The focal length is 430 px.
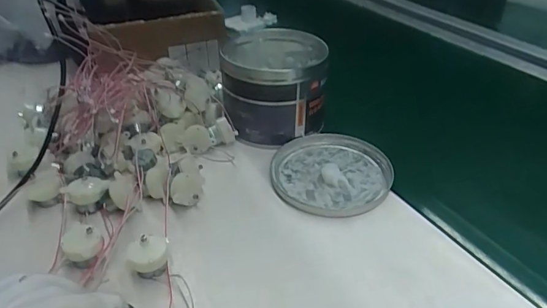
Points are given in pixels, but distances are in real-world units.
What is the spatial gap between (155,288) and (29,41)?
481mm

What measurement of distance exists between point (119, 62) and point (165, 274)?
0.28m

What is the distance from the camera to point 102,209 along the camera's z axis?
16.38 inches

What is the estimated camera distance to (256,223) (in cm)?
41.6

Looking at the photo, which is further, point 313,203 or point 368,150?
point 368,150

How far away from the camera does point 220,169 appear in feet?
1.54

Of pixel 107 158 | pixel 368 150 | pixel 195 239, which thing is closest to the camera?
pixel 195 239

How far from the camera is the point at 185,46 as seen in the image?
0.58 meters

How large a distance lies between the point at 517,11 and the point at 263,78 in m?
0.88

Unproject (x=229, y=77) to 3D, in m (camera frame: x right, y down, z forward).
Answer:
(-0.050, -0.087, 0.487)

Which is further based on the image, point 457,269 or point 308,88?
point 308,88

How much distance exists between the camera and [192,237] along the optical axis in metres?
0.41

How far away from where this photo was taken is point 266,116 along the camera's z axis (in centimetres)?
48.3

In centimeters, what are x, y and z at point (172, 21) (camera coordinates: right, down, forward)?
(-12.9, -16.9, 54.7)

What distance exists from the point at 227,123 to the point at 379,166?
18.1 cm

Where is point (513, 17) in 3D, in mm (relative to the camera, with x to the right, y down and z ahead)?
(587, -333, 1048)

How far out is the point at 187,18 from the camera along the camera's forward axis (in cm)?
60.2

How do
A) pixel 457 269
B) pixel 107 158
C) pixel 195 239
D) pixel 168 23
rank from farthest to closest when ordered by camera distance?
pixel 168 23, pixel 107 158, pixel 195 239, pixel 457 269

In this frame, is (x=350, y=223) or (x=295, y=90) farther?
(x=295, y=90)

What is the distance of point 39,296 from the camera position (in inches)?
11.26

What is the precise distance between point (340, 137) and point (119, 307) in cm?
32.0

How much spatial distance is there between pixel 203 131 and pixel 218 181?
6.8cm

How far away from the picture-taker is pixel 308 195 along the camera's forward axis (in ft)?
1.47
